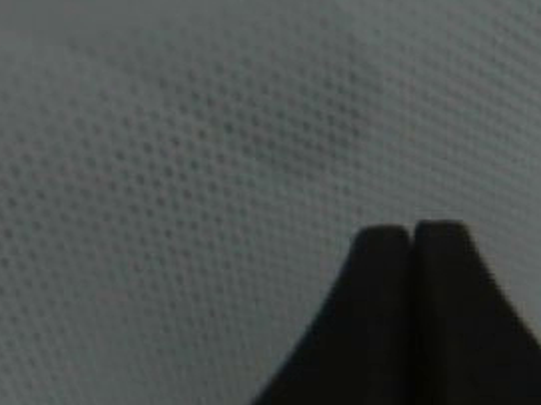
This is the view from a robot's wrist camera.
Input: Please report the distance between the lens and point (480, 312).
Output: 9.5 centimeters
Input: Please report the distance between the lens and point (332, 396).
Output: 8.4 centimeters
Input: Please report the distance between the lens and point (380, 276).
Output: 10.4 centimeters
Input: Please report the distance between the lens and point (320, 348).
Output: 9.2 centimeters
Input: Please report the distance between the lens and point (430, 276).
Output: 10.3 centimeters
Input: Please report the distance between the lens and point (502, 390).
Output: 8.2 centimeters
